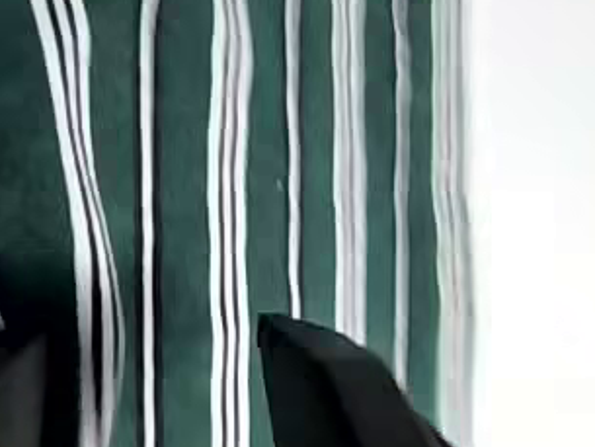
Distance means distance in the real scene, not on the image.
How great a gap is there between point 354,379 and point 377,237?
0.097 m

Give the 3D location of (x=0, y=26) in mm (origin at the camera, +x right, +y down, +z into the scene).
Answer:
(-49, -33, 94)

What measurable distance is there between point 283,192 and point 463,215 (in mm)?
80

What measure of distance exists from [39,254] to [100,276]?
13 mm

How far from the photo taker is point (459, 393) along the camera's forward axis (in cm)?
19.4

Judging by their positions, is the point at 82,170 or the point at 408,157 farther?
the point at 408,157

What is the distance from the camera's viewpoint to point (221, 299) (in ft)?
0.406

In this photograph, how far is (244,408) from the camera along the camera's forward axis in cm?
12.5

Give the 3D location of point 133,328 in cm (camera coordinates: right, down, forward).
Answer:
(-3.1, 2.0, 10.7)

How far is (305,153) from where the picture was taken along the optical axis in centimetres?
14.9

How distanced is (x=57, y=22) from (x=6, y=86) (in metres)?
0.016

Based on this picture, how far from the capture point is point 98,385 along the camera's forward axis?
10.0cm

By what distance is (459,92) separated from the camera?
203 millimetres

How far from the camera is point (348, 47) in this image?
0.165 meters

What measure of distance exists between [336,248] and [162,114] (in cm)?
6.1

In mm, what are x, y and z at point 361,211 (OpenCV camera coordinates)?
(16, -3, 165)

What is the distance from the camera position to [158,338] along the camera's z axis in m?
0.112

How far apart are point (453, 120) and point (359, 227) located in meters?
0.057

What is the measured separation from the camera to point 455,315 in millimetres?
195
